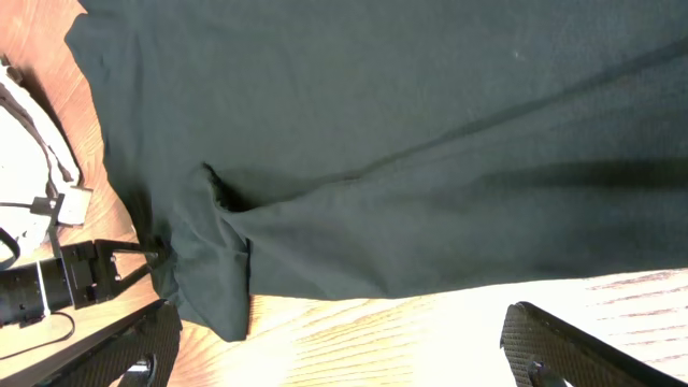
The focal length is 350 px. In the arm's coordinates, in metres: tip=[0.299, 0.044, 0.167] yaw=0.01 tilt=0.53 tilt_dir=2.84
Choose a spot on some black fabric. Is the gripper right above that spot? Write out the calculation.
Black fabric: pixel (381, 148)
Where the gripper would land: (465, 182)
Error right in the picture ≈ -0.065 m
Error up in the picture ≈ 0.019 m
Picture right, in the arm's axes = (cos(yaw), sin(yaw)) = (cos(0.01), sin(0.01)) = (1.000, 0.010)
Picture up, in the arm's axes = (-sin(yaw), cos(yaw)) = (-0.010, 1.000)
Move = error right × picture right + error up × picture up = -0.065 × (1.000, 0.010) + 0.019 × (-0.010, 1.000) = (-0.065, 0.018) m
Goal = tip + move = (0.299, 0.044) + (-0.065, 0.018) = (0.234, 0.062) m
Length of the move = √((-0.065)² + 0.018²) = 0.067 m
Lined up (within 0.02 m)? 0.067 ≥ 0.02, so no
